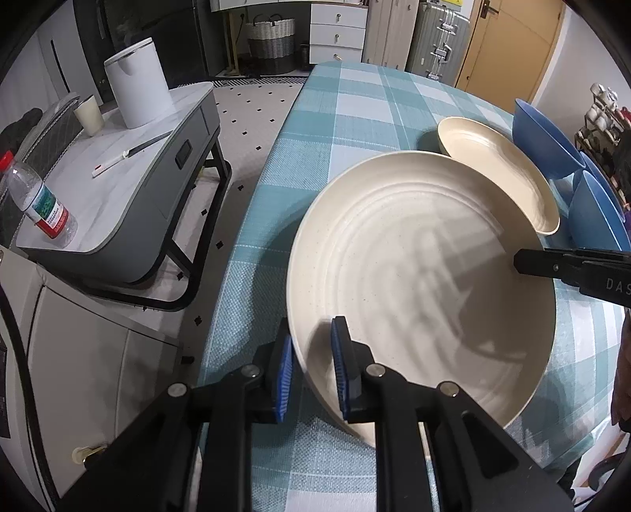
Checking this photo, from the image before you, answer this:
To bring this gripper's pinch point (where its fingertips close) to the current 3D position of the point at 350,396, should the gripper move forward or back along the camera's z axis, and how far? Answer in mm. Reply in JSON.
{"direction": "back", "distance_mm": 62}

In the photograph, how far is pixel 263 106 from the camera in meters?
1.048

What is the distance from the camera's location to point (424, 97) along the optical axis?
1.049 ft

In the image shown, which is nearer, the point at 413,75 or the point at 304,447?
the point at 304,447

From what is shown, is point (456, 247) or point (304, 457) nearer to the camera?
point (304, 457)

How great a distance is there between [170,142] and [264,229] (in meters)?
0.405

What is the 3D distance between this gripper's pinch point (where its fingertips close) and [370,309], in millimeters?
35

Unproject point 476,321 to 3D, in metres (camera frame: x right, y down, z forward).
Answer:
(0.110, 0.040, 0.132)

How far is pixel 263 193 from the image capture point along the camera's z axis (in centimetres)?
19.3

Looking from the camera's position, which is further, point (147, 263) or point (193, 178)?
point (193, 178)

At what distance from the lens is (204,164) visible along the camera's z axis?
80.0 centimetres

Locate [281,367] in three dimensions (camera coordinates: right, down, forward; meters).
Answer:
(-0.011, 0.038, 0.080)

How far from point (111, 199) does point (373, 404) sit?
1.556ft

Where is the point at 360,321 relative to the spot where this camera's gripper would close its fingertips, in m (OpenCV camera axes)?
(0.027, -0.001, 0.003)

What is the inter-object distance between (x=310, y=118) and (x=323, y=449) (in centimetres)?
31.5

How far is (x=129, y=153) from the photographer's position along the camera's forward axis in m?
0.363

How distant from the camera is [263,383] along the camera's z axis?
0.240 feet

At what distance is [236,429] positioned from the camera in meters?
0.050

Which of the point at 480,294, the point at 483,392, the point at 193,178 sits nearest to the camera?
the point at 483,392

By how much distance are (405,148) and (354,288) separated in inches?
7.34

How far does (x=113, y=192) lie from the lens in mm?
315

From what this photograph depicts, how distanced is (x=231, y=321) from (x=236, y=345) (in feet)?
0.053

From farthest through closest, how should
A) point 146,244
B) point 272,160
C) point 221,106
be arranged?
point 221,106, point 146,244, point 272,160

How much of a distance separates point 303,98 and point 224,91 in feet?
4.436

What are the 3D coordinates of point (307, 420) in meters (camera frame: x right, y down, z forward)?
(-0.003, 0.092, 0.119)

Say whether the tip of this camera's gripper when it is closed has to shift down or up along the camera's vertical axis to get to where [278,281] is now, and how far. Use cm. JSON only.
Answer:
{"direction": "up", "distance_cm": 2.2}

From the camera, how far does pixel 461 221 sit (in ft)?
0.519
